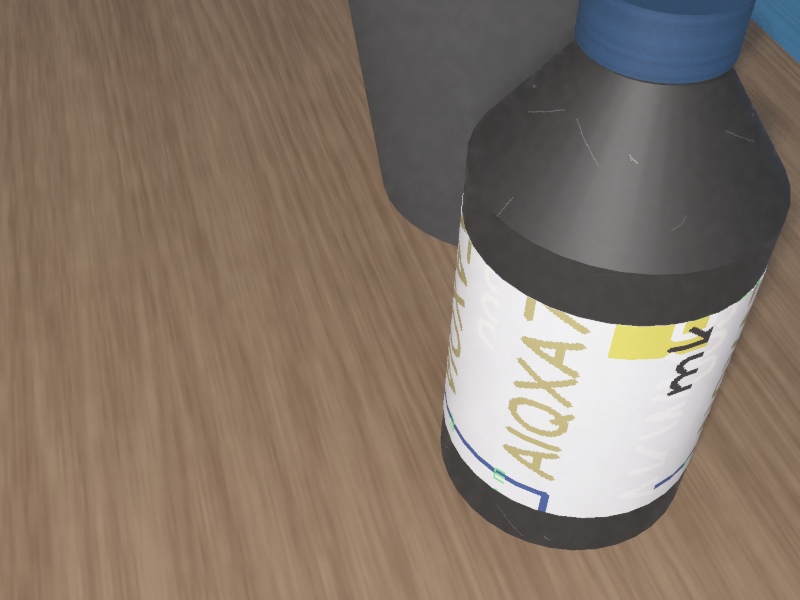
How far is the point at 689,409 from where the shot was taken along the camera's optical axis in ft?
0.70

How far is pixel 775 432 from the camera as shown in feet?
0.90

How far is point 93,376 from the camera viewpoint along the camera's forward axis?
0.28 m

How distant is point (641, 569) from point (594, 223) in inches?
4.16

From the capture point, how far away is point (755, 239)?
182 mm

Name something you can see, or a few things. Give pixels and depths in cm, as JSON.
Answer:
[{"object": "bottle", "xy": [606, 271], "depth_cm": 17.9}]

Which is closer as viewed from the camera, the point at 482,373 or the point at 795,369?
the point at 482,373

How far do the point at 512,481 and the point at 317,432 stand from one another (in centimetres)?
6.1

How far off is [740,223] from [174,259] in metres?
0.19

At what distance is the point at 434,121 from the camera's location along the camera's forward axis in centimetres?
28.4

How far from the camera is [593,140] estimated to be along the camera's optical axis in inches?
6.95

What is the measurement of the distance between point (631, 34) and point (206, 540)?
0.16 m

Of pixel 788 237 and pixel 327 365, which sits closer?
pixel 327 365

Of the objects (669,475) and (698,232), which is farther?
(669,475)

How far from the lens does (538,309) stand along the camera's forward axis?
19.2 cm

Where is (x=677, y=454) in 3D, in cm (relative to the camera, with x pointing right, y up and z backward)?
(6.4, -3.6, -22.8)

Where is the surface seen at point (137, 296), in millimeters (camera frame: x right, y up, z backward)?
(-81, 1, -304)

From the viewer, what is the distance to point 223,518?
24.9cm
